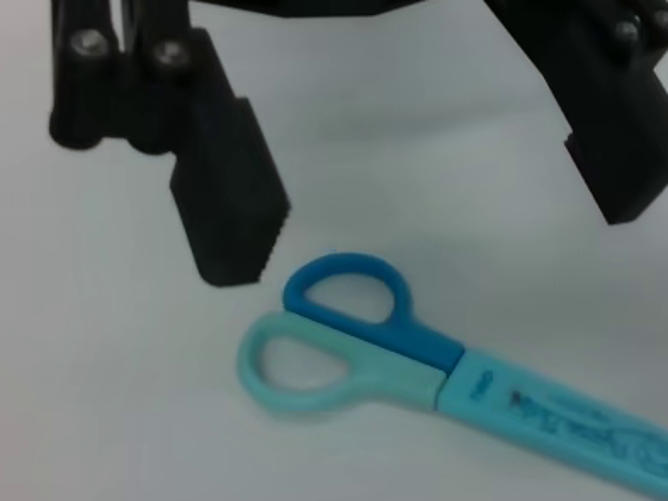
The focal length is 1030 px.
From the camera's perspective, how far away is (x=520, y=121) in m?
0.309

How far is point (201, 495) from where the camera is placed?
0.242 m

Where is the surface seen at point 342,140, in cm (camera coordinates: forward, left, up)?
(31.7, -0.3, 3.4)

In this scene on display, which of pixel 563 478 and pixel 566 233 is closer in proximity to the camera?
pixel 563 478

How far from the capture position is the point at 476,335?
0.259m

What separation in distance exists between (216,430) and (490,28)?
0.550 ft

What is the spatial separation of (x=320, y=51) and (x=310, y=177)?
0.196 feet

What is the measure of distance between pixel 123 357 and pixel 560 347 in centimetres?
11.3

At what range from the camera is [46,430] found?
262 mm

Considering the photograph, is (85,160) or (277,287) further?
(85,160)

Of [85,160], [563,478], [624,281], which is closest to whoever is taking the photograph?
[563,478]

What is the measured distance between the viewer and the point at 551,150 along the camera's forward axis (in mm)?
299

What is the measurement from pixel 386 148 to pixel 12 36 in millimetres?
154

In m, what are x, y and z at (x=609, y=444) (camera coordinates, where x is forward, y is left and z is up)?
(0.225, -0.061, -0.043)

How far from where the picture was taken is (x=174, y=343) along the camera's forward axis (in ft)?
0.900

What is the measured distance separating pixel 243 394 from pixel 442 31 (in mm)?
150

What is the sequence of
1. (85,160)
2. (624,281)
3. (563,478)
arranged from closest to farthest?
(563,478) < (624,281) < (85,160)

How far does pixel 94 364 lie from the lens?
274 millimetres

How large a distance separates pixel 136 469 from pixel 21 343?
5.6 cm

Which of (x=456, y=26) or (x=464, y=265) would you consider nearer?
(x=464, y=265)

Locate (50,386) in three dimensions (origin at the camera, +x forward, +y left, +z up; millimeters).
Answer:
(271, 73, -35)

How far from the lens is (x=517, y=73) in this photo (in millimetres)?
324

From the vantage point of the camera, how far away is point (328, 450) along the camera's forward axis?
24.4cm
